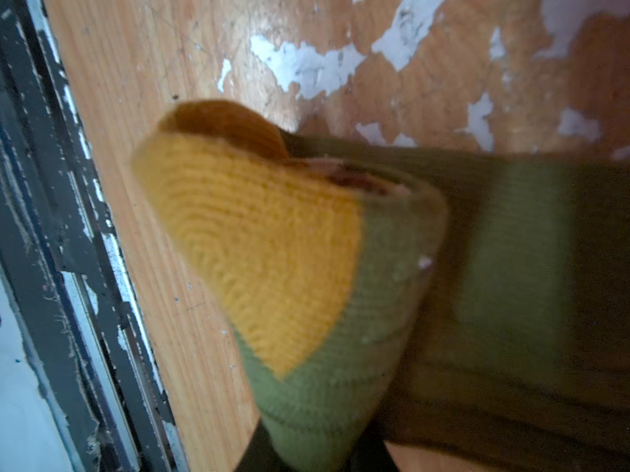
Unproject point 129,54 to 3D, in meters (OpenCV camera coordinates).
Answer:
(-0.075, -0.069, 0.106)

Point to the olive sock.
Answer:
[293, 253]

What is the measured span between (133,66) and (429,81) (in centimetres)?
11.4

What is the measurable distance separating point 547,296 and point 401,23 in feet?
0.276

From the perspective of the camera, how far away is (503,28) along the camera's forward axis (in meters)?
0.067

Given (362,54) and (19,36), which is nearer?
(362,54)

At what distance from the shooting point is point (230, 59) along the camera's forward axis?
9.2 centimetres

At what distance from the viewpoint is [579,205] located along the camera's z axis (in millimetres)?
69

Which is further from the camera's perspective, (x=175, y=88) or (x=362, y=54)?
(x=175, y=88)

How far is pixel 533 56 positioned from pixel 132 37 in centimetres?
13.7

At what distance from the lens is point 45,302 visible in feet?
0.569

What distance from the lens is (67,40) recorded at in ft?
0.374

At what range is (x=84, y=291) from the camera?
16.1 centimetres

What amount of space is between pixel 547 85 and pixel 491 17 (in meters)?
0.022

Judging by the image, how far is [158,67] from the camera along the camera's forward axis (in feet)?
0.337

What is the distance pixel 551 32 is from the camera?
64 millimetres

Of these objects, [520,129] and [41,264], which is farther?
[41,264]

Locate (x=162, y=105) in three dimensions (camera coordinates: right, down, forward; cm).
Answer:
(-6.2, -5.0, 10.6)
